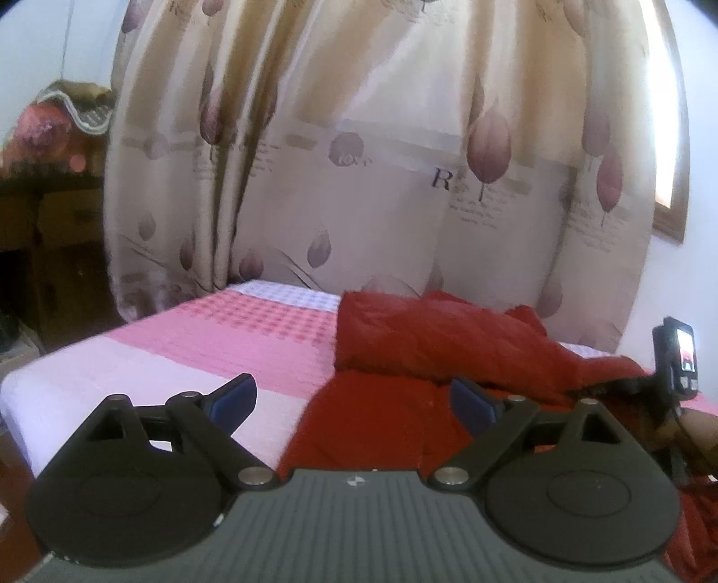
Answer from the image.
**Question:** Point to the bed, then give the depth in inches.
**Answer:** (x=135, y=359), 13.2 in

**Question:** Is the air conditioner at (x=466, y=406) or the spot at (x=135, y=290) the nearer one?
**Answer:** air conditioner not visible

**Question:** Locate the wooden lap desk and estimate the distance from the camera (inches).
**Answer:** no wooden lap desk in view

